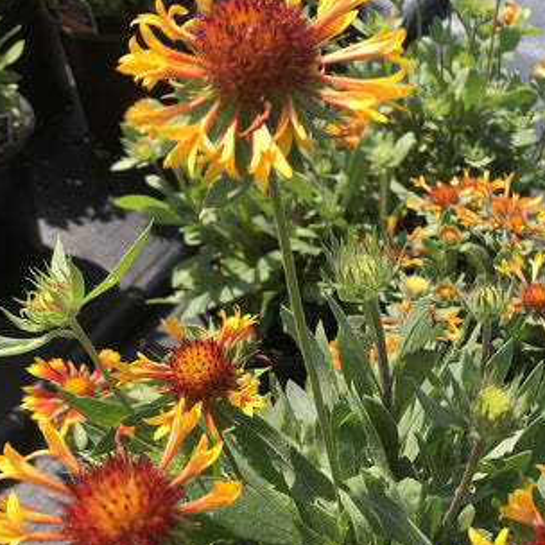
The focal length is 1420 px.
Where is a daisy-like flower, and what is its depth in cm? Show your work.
Pixel: (259, 70)
Edge pixels: (129, 110), (402, 31)
Size in pixels = √((402 - 129)² + (110 - 31)²) = 284 px
Real size ≈ 7.7 cm
Depth = focal length × real size / size in pixels = 1420 × 7.7 / 284 = 38.5 cm
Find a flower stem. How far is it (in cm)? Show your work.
Pixel: (303, 323)
Edge pixels: (271, 173), (336, 484)
Size in pixels = √((336 - 271)² + (484 - 173)²) = 318 px
Real size ≈ 9.1 cm
Depth = focal length × real size / size in pixels = 1420 × 9.1 / 318 = 40.6 cm
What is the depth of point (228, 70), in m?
0.38
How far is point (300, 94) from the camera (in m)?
0.39
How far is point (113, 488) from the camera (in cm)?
37.8
